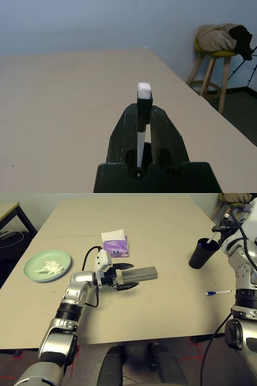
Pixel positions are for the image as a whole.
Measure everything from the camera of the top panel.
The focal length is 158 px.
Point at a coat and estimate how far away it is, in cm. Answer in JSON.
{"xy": [220, 37], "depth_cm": 113.2}
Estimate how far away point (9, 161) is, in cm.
30.7
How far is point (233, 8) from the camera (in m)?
1.317
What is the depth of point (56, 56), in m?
0.850
